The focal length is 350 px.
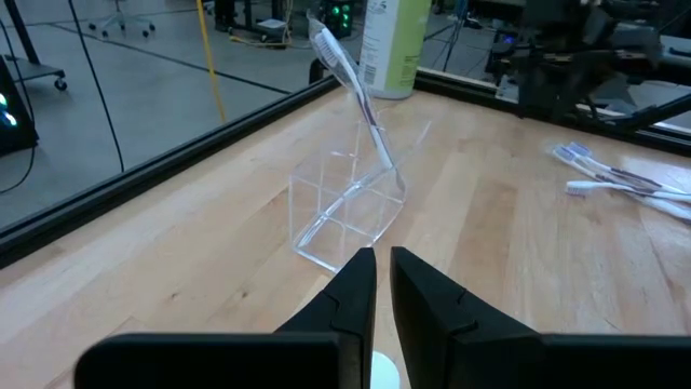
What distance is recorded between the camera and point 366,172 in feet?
1.406

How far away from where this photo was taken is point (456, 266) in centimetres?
31.2

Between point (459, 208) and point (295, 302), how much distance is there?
0.711 ft

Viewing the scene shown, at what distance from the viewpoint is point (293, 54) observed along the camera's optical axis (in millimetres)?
3996

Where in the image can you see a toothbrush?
(361, 95)

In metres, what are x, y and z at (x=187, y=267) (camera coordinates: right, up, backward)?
(-0.128, -0.056, -0.276)

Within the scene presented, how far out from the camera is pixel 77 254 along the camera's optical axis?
0.900 feet

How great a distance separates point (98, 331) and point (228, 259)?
0.097 m

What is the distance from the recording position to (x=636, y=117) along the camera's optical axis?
0.591m

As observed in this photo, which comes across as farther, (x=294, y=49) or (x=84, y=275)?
(x=294, y=49)

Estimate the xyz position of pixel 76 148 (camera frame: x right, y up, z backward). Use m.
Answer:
(-1.592, 0.285, -2.019)

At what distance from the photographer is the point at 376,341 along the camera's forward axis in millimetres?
241

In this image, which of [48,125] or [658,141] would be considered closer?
[658,141]

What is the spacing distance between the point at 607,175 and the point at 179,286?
1.795 ft

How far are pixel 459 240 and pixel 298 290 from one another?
0.166 meters

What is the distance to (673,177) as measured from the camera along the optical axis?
50.0 centimetres

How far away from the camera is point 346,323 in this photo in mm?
61

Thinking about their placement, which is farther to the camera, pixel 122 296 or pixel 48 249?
pixel 48 249
